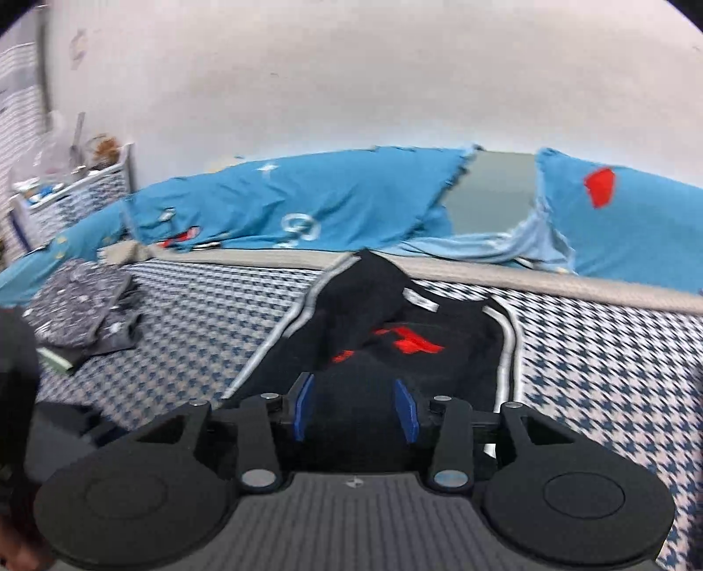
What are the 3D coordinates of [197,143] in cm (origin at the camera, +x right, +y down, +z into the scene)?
(-37.6, -38.9, 65.6)

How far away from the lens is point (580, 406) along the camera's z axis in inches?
9.21

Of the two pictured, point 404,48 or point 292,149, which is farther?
point 292,149

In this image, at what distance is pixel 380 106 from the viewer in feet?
1.547

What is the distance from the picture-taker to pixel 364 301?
1.185 feet

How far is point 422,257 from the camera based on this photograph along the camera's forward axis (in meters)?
0.445

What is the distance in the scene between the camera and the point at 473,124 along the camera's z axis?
0.427 metres

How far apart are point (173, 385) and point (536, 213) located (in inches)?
20.01

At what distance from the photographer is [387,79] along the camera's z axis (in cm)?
44.1

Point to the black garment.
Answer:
(396, 316)

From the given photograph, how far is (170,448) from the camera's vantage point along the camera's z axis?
60mm

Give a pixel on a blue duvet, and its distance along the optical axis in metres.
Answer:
[306, 206], 0.519 metres

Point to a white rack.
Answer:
(75,193)

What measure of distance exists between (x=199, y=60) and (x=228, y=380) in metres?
0.697

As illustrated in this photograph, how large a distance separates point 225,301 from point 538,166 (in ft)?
1.625

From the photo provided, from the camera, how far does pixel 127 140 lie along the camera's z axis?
2.435 feet

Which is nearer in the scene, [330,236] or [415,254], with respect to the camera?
[415,254]

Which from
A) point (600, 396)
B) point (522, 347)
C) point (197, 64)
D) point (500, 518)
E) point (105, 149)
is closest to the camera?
point (500, 518)

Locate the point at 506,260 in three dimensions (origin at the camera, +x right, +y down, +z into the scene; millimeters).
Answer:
(202, -60, 399)

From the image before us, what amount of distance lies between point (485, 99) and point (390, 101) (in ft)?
0.508
